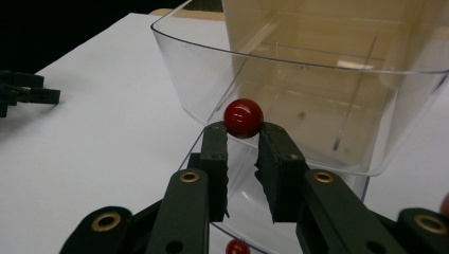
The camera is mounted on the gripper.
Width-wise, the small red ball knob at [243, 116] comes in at 1.8 cm.
